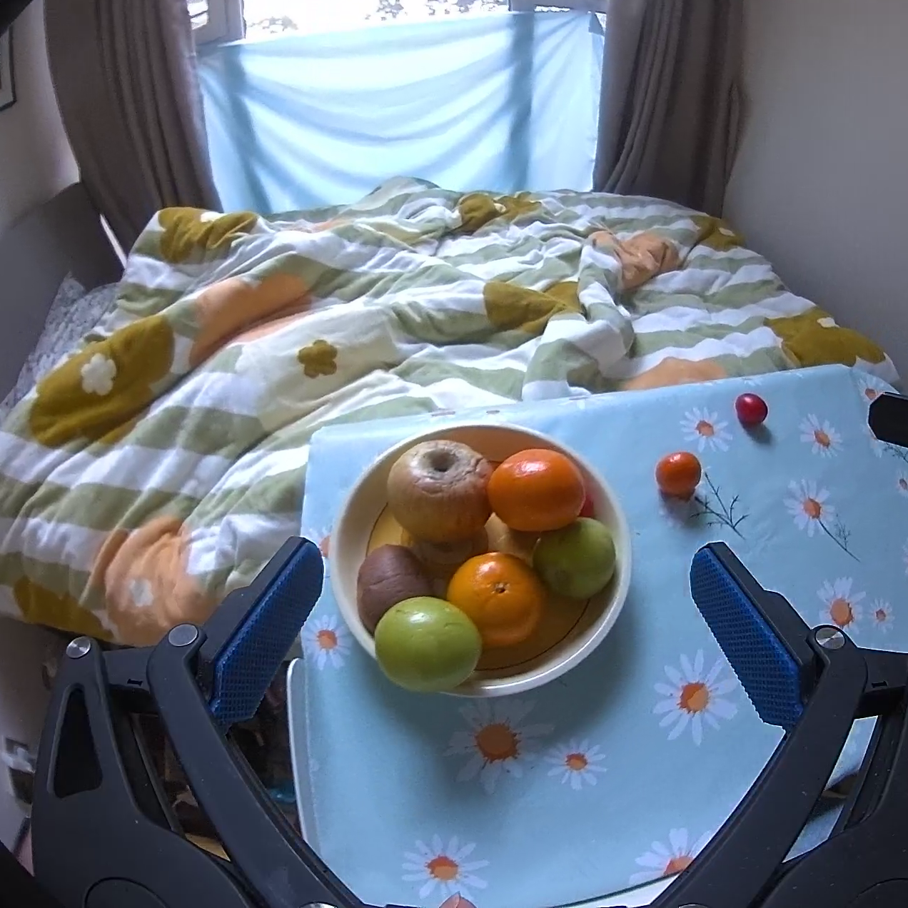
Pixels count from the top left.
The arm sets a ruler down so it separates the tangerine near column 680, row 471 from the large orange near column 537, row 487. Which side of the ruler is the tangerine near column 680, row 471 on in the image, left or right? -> Right
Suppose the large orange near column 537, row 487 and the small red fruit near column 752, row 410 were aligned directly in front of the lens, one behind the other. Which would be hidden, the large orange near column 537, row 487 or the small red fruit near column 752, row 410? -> The small red fruit
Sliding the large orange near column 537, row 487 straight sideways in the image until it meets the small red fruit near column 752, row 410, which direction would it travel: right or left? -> Right
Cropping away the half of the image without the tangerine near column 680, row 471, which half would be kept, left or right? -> Right
